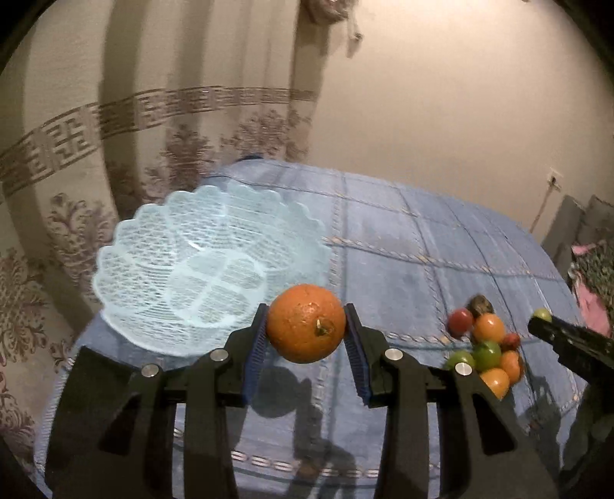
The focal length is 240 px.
The width across the smooth orange fruit near (306, 323) works out to 3.7 cm.
The camera sees the smaller red tomato near (461, 319) at a depth of 20.1 cm.
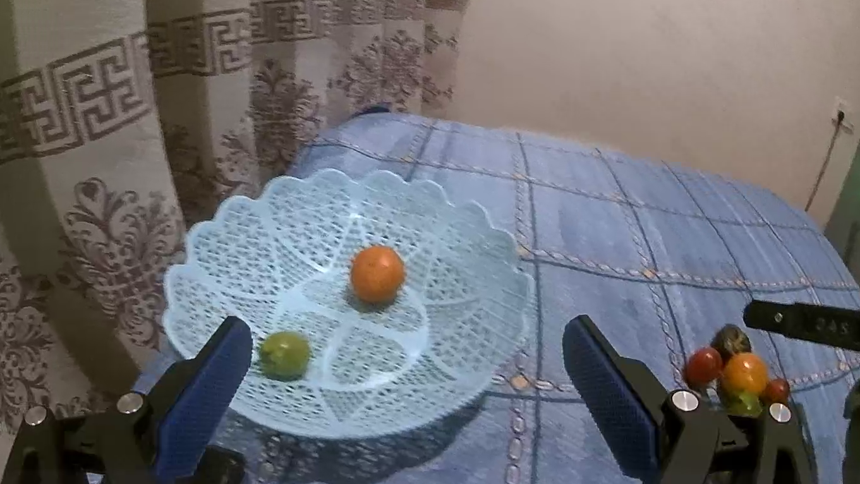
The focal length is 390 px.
The camera sees the red tomato near (704, 366) at a depth of 20.0 cm.
